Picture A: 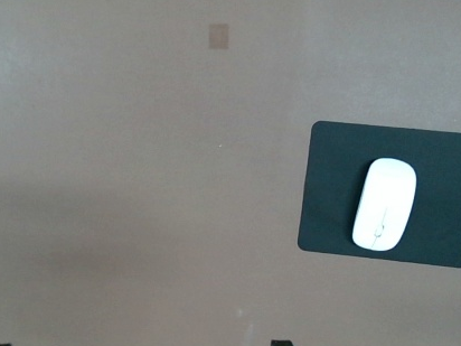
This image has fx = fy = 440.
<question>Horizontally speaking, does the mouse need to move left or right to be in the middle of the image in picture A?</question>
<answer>left</answer>
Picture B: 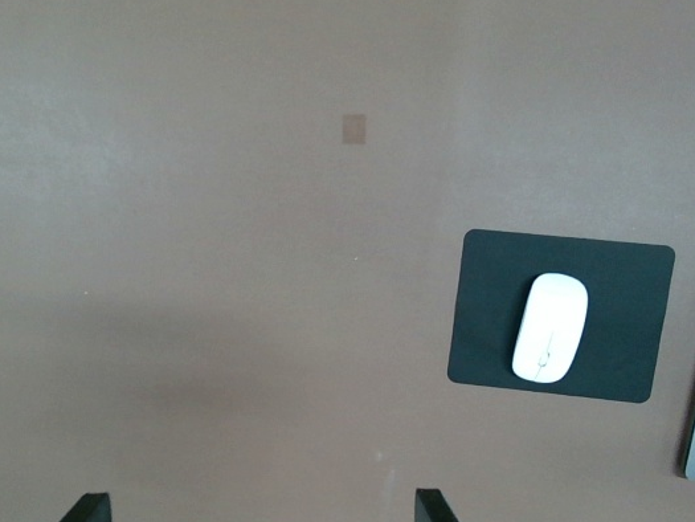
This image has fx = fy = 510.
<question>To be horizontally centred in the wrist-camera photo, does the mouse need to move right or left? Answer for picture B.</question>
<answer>left</answer>
